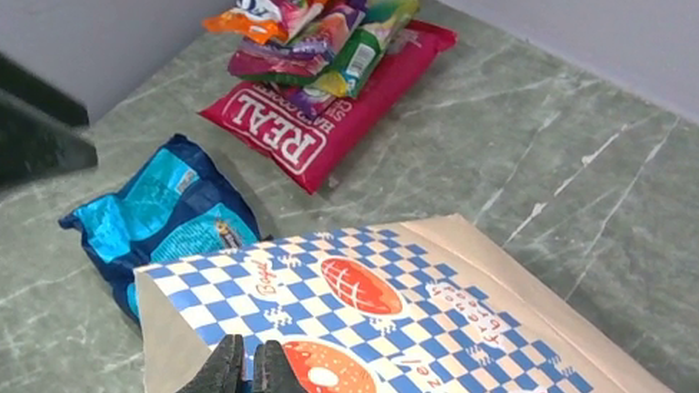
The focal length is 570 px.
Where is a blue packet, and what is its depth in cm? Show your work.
Position in the image: (176, 208)
Opposite edges: (100, 273), (226, 180)
Apparent size = sqrt((226 - 100)**2 + (273 - 180)**2) = 157 px
Real size ~ 16.4 cm
Distance = focal length * real size / apparent size = 570 * 16.4 / 157 = 59.5 cm
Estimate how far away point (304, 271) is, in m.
0.290
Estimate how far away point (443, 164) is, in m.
0.587
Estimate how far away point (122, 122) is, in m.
0.740
